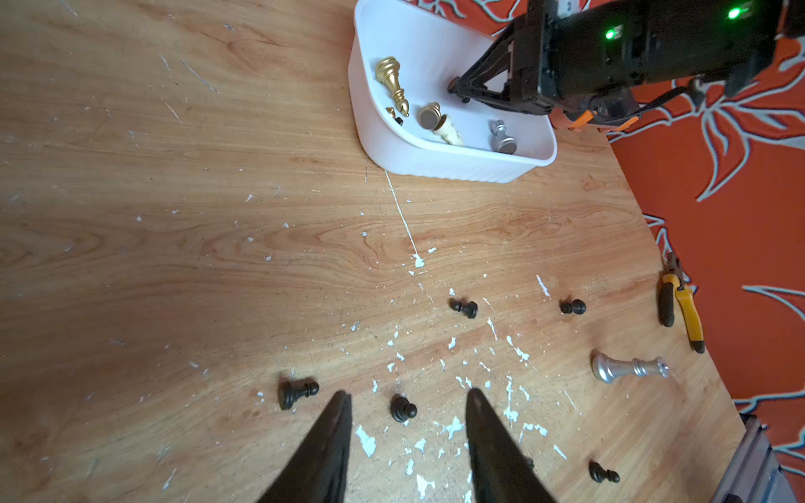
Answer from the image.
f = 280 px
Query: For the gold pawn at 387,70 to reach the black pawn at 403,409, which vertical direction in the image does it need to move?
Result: Down.
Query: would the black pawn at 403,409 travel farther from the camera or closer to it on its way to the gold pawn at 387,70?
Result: Farther.
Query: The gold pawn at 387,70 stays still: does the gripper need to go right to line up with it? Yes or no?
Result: No.
